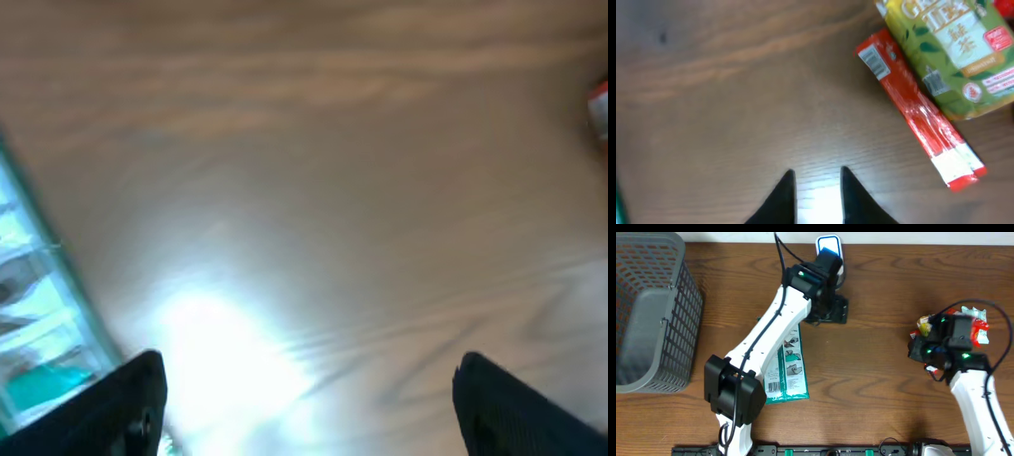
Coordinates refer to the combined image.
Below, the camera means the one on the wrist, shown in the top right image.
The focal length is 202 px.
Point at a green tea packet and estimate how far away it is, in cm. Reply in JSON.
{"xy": [952, 56], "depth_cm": 14.9}
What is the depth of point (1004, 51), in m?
0.136
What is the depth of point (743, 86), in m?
0.235
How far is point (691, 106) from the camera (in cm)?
25.4
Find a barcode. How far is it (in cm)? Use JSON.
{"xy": [871, 59], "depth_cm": 19.3}
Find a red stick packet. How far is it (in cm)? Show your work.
Location: (914, 106)
Opposite edges: (867, 39), (971, 183)
Apparent size = sqrt((971 - 867)^2 + (183 - 39)^2) = 178 px
Actual size: about 15.9 cm
Distance from the camera = focal length * actual size / apparent size = 202 * 15.9 / 178 = 18.0 cm
